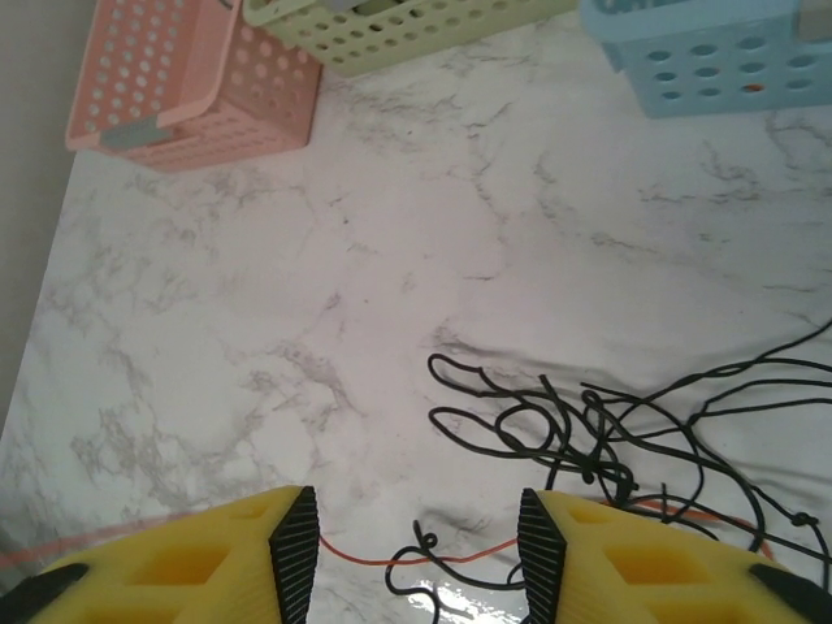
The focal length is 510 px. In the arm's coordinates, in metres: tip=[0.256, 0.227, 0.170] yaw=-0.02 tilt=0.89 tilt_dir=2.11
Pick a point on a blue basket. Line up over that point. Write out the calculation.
Blue basket: at (694, 57)
Going straight down, the gripper lands at: (616, 478)
Offset right in the image ≈ 0.054 m
Offset up in the image ≈ 0.151 m
Image right, in the arm's axes = (cos(yaw), sin(yaw)) = (cos(-0.02), sin(-0.02)) = (1.000, -0.020)
Image up, in the arm's axes = (-sin(yaw), cos(yaw)) = (0.020, 1.000)
Move = offset right · image right + offset up · image up = 0.054 · (1.000, -0.020) + 0.151 · (0.020, 1.000) = (0.057, 0.150) m
New position = tip + move = (0.256, 0.227) + (0.057, 0.150) = (0.313, 0.377) m
Distance to move = √(0.057² + 0.150²) = 0.160 m
Lined up to begin with (within 0.02 m)? 0.160 ≥ 0.02, so no
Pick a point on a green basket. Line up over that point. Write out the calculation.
Green basket: at (382, 33)
Going straight down, the gripper lands at: (616, 478)
Offset right in the image ≈ -0.101 m
Offset up in the image ≈ 0.253 m
Image right, in the arm's axes = (cos(yaw), sin(yaw)) = (cos(-0.02), sin(-0.02)) = (1.000, -0.020)
Image up, in the arm's axes = (-sin(yaw), cos(yaw)) = (0.020, 1.000)
Move = offset right · image right + offset up · image up = -0.101 · (1.000, -0.020) + 0.253 · (0.020, 1.000) = (-0.096, 0.255) m
New position = tip + move = (0.256, 0.227) + (-0.096, 0.255) = (0.160, 0.482) m
Distance to move = √((-0.096)² + 0.255²) = 0.272 m
Lined up to begin with (within 0.02 m)? 0.272 ≥ 0.02, so no
